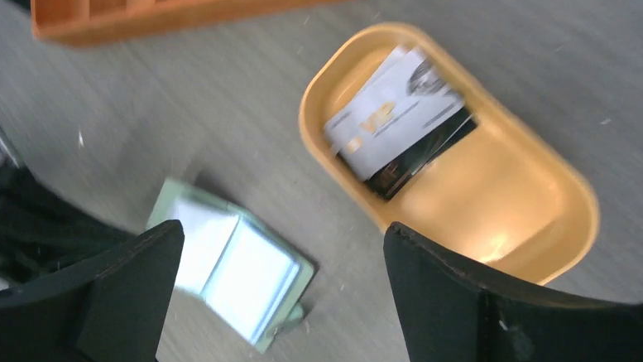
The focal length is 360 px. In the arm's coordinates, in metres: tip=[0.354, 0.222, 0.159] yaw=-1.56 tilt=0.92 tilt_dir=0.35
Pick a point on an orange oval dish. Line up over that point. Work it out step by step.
Orange oval dish: at (500, 201)
Where the gripper would land: (358, 203)
Offset right in the image ≈ 0.098 m
Offset up in the image ≈ 0.004 m
Image right, in the arm's axes = (cos(yaw), sin(yaw)) = (cos(-1.56), sin(-1.56)) = (0.011, -1.000)
Image up, in the arm's axes = (-sin(yaw), cos(yaw)) = (1.000, 0.011)
Move = offset right × image right + offset up × image up = 0.098 × (0.011, -1.000) + 0.004 × (1.000, 0.011) = (0.005, -0.098) m
New position = tip + move = (0.354, 0.222) + (0.005, -0.098) = (0.359, 0.124) m
Length of the move = √(0.005² + (-0.098)²) = 0.098 m
Already lined up (within 0.02 m)? 0.098 ≥ 0.02, so no
